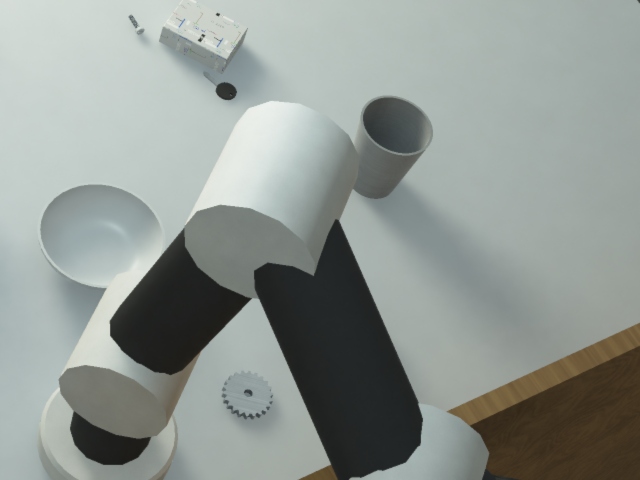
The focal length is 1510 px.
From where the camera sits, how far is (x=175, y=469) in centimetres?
156.0

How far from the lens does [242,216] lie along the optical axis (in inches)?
43.99

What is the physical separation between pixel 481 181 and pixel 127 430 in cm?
68.0

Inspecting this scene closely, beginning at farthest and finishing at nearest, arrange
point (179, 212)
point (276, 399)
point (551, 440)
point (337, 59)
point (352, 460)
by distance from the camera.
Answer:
point (337, 59)
point (179, 212)
point (276, 399)
point (551, 440)
point (352, 460)

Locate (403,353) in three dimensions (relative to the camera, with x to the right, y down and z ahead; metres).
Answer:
(0.095, 0.129, 1.721)

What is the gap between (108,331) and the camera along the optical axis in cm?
136.2

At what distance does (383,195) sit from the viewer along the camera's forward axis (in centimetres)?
183.8

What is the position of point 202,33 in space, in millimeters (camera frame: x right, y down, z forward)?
(-146, -257, 1879)

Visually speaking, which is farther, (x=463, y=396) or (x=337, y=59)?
(x=337, y=59)

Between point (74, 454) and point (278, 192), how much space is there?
0.50m

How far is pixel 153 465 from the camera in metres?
1.52

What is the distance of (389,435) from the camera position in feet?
3.74

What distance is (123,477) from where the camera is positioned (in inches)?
59.05

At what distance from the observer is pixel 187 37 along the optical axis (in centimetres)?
186.8

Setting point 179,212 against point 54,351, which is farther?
point 179,212

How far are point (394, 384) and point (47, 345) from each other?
1.862 ft

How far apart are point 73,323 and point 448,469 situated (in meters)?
0.61
